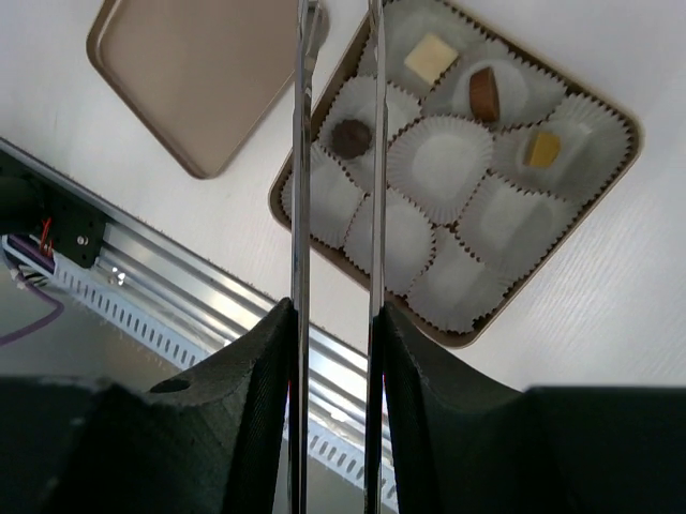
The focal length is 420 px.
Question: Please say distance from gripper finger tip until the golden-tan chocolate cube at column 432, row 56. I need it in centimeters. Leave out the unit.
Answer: 21.9

